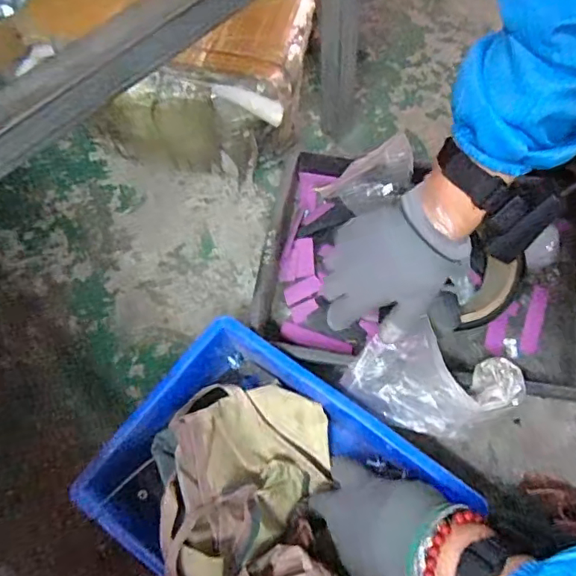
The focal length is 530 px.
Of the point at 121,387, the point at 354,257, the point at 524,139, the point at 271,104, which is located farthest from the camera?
the point at 121,387

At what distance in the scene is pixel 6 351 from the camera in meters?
0.61

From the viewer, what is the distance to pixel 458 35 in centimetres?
74.6

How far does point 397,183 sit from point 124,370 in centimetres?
36.8

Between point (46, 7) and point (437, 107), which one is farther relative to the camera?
point (437, 107)

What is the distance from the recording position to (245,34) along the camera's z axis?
531mm

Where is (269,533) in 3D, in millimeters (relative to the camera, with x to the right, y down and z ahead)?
(-13, 206, 453)

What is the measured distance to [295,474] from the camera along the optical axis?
0.50 meters

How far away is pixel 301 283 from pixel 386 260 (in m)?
0.16

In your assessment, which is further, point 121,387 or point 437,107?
point 437,107

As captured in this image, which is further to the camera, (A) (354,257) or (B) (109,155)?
(B) (109,155)

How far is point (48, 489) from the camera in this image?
1.835ft

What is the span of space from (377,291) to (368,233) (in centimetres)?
5.3

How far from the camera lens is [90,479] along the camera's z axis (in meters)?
0.48

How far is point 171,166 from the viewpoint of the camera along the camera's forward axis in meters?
0.67

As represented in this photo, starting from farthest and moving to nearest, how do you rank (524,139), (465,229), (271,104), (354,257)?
1. (271,104)
2. (354,257)
3. (465,229)
4. (524,139)

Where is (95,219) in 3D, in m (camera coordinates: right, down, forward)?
(-0.223, -0.082, 0.662)

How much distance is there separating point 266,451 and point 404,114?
470mm

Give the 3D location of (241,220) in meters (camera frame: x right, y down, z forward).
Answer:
(-0.052, -0.082, 0.651)

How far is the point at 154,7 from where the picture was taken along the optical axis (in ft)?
1.23

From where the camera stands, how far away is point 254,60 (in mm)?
521

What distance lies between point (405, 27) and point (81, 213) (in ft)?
1.71

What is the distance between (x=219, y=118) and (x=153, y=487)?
1.259ft
